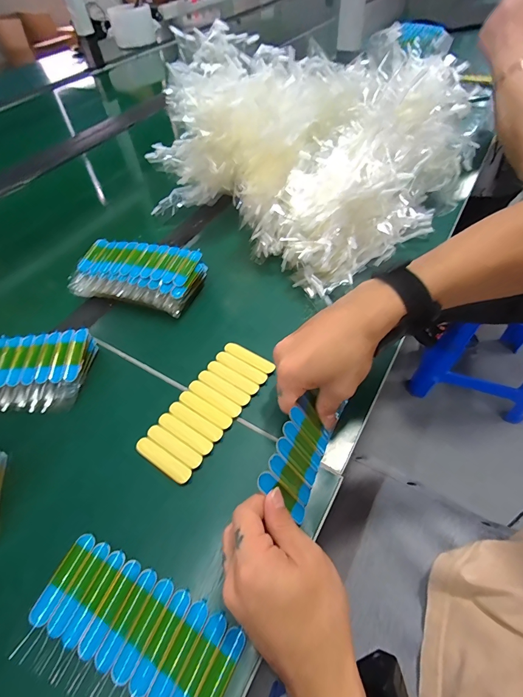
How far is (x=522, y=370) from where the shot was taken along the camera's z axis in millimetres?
1158

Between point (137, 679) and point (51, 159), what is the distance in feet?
6.064

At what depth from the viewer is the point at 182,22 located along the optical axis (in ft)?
6.877

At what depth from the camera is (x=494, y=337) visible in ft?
4.291

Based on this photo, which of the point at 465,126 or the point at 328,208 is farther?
the point at 465,126

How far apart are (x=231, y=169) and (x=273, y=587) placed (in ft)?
1.653

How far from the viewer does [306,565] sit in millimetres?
217

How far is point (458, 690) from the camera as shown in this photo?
32.9cm

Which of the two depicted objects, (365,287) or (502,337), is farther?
(502,337)

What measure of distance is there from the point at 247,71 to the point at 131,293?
0.338m

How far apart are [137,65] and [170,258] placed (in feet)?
4.864

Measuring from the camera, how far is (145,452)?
324 millimetres

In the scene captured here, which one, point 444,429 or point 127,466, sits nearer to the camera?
point 127,466

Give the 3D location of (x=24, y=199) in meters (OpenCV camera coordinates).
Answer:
(-1.071, -0.673, 1.530)

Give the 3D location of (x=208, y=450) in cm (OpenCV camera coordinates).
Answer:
(-5.0, 9.7, 32.2)

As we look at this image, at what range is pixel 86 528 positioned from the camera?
29.0cm

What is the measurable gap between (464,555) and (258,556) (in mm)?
305

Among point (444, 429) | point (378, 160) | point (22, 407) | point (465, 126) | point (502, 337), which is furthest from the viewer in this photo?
point (502, 337)

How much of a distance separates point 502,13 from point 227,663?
897 millimetres

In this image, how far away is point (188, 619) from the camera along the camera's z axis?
0.250 metres

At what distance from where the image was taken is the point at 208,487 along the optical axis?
1.006 ft

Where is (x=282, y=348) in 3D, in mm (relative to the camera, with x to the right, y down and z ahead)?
(18, 0, 289)

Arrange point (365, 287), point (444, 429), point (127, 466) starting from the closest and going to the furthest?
point (365, 287), point (127, 466), point (444, 429)
